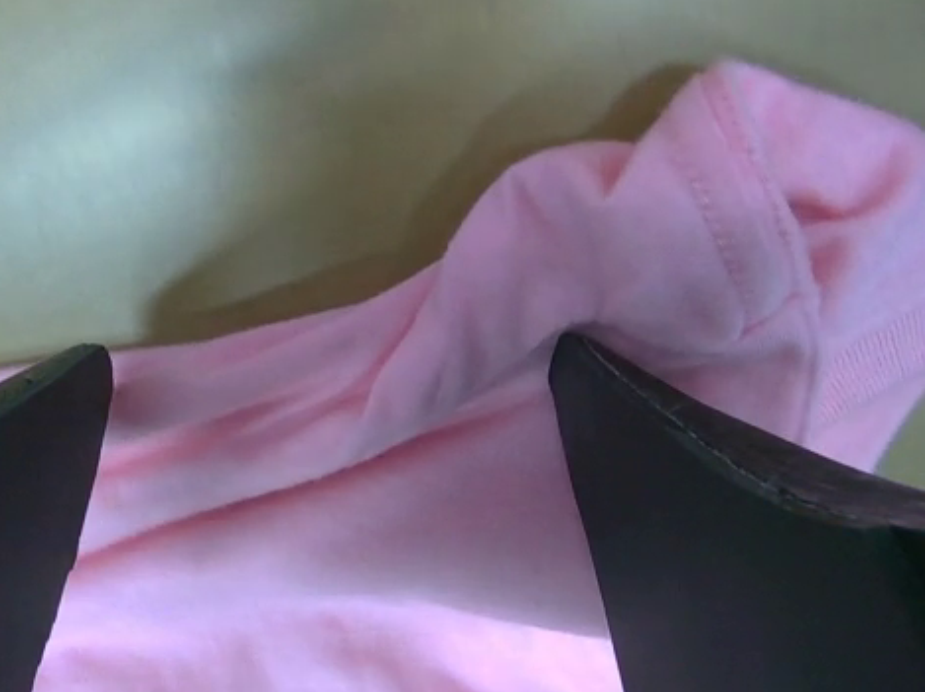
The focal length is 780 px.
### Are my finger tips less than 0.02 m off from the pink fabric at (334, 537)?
nope

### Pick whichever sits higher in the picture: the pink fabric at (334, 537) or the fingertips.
the fingertips

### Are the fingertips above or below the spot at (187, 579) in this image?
above

